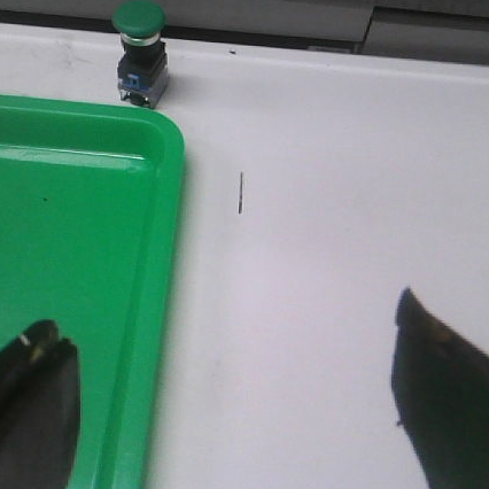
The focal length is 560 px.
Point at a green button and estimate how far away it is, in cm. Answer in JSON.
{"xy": [138, 17], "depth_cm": 40.4}
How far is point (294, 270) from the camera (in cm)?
37.8
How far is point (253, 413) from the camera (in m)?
0.320
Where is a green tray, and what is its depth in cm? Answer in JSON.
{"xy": [10, 212], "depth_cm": 38.6}
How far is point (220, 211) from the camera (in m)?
0.401
